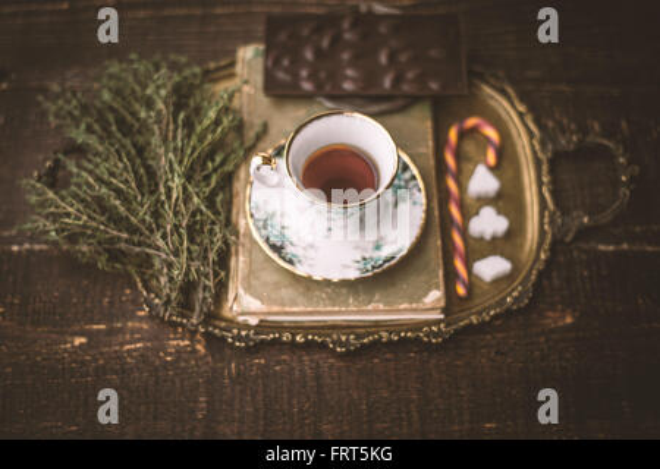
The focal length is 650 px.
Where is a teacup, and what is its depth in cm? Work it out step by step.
Location: (327, 138)
Endpoints: (251, 167), (396, 148)
Apparent size = sqrt((396 - 251)^2 + (167 - 148)^2) = 146 px
Actual size: about 10.6 cm
Depth = focal length * actual size / apparent size = 650 * 10.6 / 146 = 47.2 cm
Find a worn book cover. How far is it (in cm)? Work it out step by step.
Location: (314, 295)
Endpoints: (261, 46), (367, 321)
Apparent size = sqrt((367 - 261)^2 + (321 - 46)^2) = 295 px
Actual size: about 22.8 cm
Depth = focal length * actual size / apparent size = 650 * 22.8 / 295 = 50.2 cm
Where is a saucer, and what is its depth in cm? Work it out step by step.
Location: (336, 227)
Endpoints: (251, 230), (423, 223)
Apparent size = sqrt((423 - 251)^2 + (230 - 223)^2) = 172 px
Actual size: about 13.0 cm
Depth = focal length * actual size / apparent size = 650 * 13.0 / 172 = 49.1 cm
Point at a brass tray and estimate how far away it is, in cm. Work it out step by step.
Location: (512, 202)
Endpoints: (169, 321), (618, 145)
Apparent size = sqrt((618 - 169)^2 + (321 - 145)^2) = 482 px
Actual size: about 39.0 cm
Depth = focal length * actual size / apparent size = 650 * 39.0 / 482 = 52.6 cm
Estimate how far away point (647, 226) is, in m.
0.530
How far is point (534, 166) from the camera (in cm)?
53.4
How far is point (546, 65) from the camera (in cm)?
56.6
